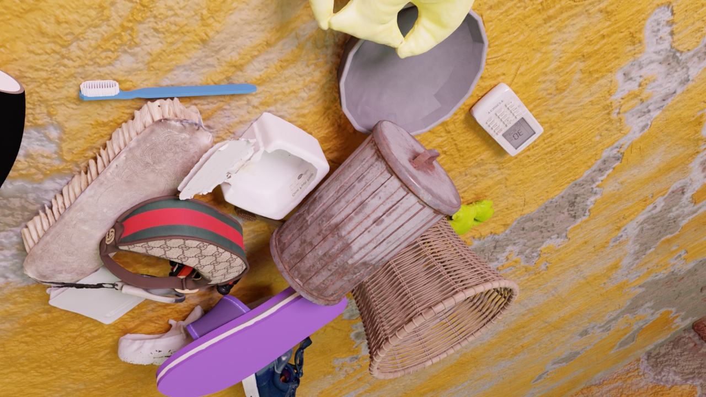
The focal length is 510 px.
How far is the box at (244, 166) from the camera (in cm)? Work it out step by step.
Edge pixels: (182, 199), (270, 112)
Actual size parallel to the image plane ≈ 13.8 cm
Size in pixels = sqrt((270 - 182)^2 + (199 - 112)^2) = 124 px
Depth = focal length * actual size / size in pixels = 510 * 13.8 / 124 = 56.8 cm
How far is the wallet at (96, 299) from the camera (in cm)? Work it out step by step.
Edge pixels: (47, 289), (144, 299)
Actual size parallel to the image plane ≈ 12.6 cm
Size in pixels = sqrt((144 - 47)^2 + (299 - 289)^2) = 98 px
Depth = focal length * actual size / size in pixels = 510 * 12.6 / 98 = 65.6 cm
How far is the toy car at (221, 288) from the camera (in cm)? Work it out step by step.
Edge pixels: (169, 261), (239, 279)
Actual size parallel to the image plane ≈ 9.9 cm
Size in pixels = sqrt((239 - 169)^2 + (279 - 261)^2) = 72 px
Depth = focal length * actual size / size in pixels = 510 * 9.9 / 72 = 70.1 cm
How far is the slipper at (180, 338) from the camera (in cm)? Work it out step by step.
Edge pixels: (119, 358), (270, 297)
Actual size parallel to the image plane ≈ 24.7 cm
Size in pixels = sqrt((270 - 119)^2 + (358 - 297)^2) = 163 px
Depth = focal length * actual size / size in pixels = 510 * 24.7 / 163 = 77.3 cm
